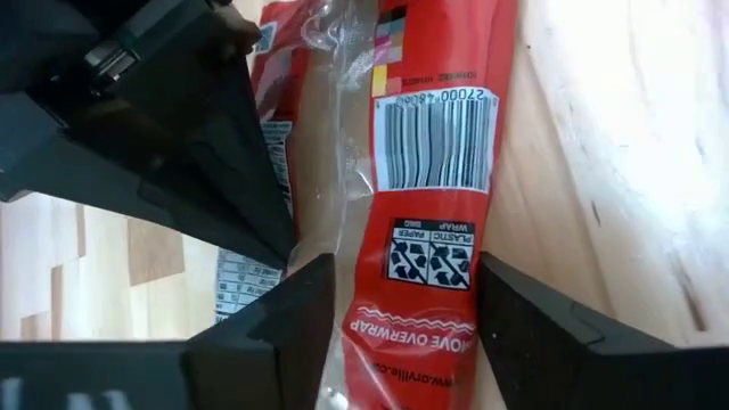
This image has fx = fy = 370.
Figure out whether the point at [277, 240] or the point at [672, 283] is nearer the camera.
The point at [672, 283] is nearer.
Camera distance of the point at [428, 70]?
Looks like 0.108 meters.
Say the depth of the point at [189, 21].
Estimated at 0.092 meters.
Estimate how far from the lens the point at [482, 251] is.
The point at [482, 251] sits about 0.108 meters away.
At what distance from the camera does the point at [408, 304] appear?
Maybe 0.103 meters.
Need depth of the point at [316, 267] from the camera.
The depth is 0.094 meters.
